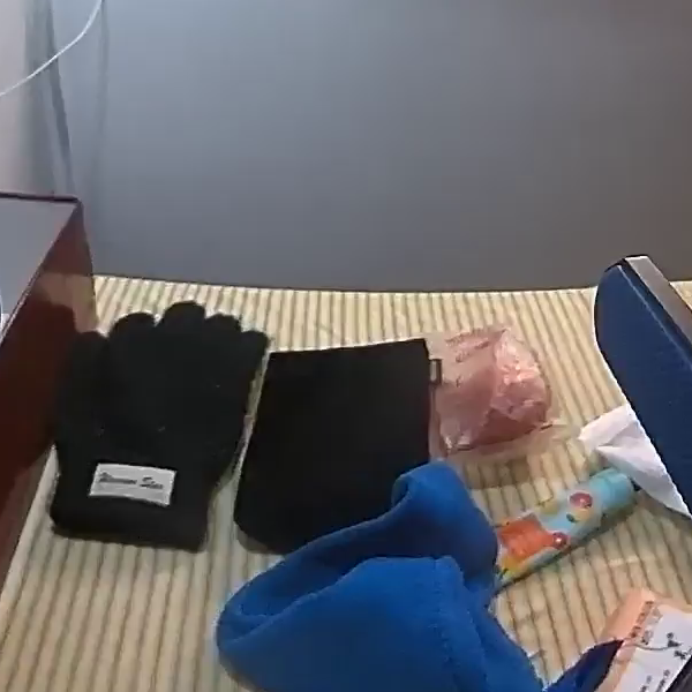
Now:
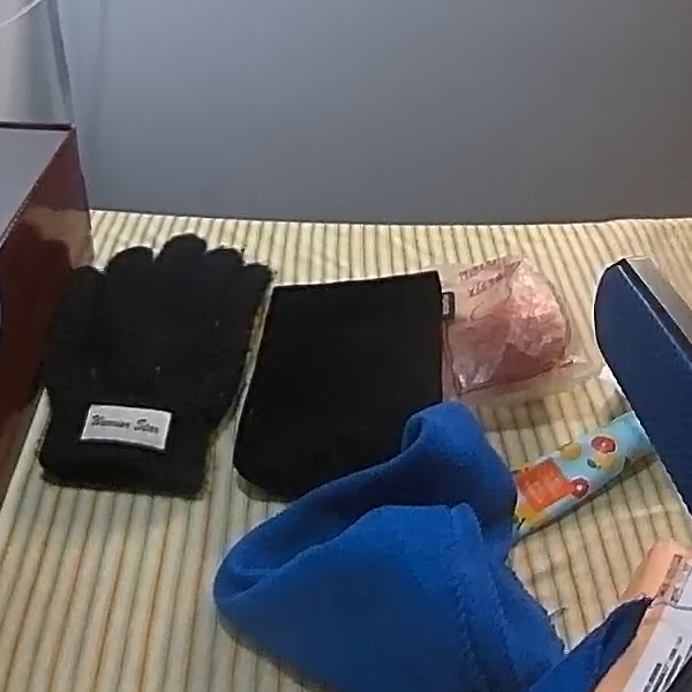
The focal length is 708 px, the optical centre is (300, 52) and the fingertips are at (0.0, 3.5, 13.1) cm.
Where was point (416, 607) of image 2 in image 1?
[403, 648]
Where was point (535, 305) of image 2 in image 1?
[518, 371]
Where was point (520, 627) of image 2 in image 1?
[501, 667]
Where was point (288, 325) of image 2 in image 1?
[284, 389]
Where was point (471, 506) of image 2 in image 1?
[454, 558]
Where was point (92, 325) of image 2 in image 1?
[98, 387]
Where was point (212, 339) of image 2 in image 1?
[212, 401]
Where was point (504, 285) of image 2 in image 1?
[489, 352]
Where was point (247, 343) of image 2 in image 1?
[245, 405]
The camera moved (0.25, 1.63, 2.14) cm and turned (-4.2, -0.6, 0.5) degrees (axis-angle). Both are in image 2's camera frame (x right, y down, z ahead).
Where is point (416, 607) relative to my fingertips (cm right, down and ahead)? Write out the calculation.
Match in image 1: (403, 648)
Lens distortion: too large to triangulate
Estimated depth ≈ 16.7 cm
Right of the camera ≈ 3.6 cm
Down from the camera ≈ 17.2 cm
Offset = (right, down, depth) − fingertips = (3.6, 17.2, 16.7) − (0.0, 3.5, 13.1) = (3.6, 13.7, 3.6) cm
Between the fingers? no
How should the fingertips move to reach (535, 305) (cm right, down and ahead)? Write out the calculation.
Match in image 1: (518, 371)
Lens distortion: too large to triangulate
Estimated depth ≈ 32.4 cm
Right of the camera ≈ 11.8 cm
Down from the camera ≈ 12.6 cm
Offset = (right, down, depth) − fingertips = (11.8, 12.6, 32.4) − (0.0, 3.5, 13.1) = (11.8, 9.1, 19.3) cm
Between the fingers? no
